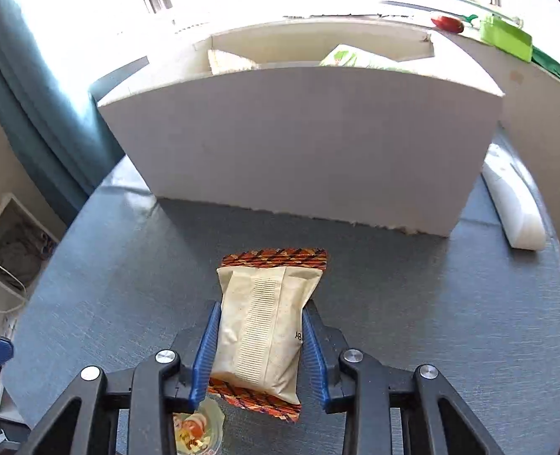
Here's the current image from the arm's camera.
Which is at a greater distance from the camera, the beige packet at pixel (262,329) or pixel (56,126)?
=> pixel (56,126)
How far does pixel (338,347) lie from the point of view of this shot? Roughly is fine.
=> ~0.08 meters
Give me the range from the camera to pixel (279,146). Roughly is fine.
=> ~0.15 meters
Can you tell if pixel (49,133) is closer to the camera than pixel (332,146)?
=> no
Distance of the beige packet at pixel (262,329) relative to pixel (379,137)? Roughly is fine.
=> ~0.11 meters
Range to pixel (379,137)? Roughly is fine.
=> ~0.13 meters
